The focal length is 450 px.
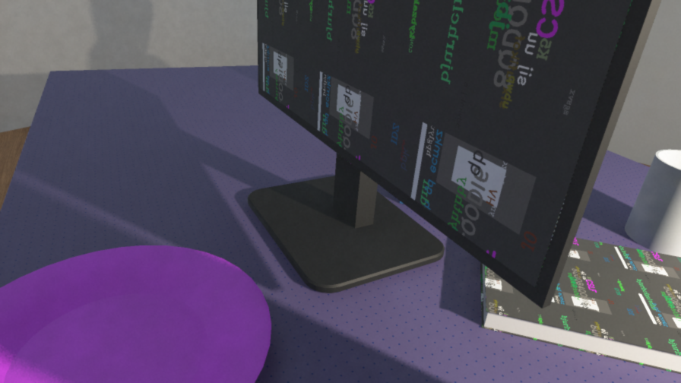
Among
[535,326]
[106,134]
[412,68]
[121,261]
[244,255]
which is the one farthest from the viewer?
[106,134]

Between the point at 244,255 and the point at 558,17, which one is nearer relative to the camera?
the point at 558,17

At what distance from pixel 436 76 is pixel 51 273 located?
37.3cm

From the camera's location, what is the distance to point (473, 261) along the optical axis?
49.1 cm

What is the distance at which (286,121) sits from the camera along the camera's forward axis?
87.1cm

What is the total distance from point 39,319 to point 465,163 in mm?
364

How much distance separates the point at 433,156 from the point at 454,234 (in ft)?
0.21

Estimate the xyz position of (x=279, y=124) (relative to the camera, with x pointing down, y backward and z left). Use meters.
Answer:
(-0.129, -0.856, 0.118)

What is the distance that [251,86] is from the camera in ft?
3.59

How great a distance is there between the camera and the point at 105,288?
402 mm

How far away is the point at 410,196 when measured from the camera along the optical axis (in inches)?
15.54

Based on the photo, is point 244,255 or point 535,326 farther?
point 244,255

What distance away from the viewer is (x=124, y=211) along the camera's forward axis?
53.5cm

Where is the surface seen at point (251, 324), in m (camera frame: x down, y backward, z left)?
(0.108, -0.362, 0.073)

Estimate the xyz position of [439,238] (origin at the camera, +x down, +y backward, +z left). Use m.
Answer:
(0.056, -0.529, -0.118)

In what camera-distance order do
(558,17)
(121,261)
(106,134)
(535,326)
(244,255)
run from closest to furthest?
(558,17) → (535,326) → (121,261) → (244,255) → (106,134)

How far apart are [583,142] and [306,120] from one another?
366 mm

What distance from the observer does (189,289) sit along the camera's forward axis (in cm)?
40.8

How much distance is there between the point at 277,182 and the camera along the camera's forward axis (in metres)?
0.63

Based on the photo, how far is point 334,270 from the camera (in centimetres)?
44.4

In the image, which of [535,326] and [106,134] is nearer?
[535,326]

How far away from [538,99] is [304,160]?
47.6 cm

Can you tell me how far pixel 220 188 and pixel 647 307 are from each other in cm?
49.9
